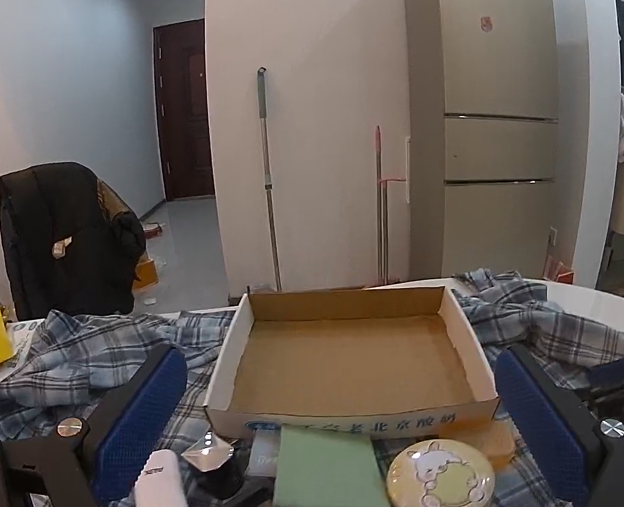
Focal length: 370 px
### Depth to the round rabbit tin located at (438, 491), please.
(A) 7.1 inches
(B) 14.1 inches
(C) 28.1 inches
A

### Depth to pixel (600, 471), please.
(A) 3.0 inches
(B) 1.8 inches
B

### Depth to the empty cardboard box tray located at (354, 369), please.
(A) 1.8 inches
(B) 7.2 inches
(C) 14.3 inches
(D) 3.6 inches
C

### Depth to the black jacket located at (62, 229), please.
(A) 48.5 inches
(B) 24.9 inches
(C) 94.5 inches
A

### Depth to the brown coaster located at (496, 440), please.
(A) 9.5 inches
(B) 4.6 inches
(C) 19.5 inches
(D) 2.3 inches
A

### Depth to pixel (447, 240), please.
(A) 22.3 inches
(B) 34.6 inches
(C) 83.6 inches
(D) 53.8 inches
D

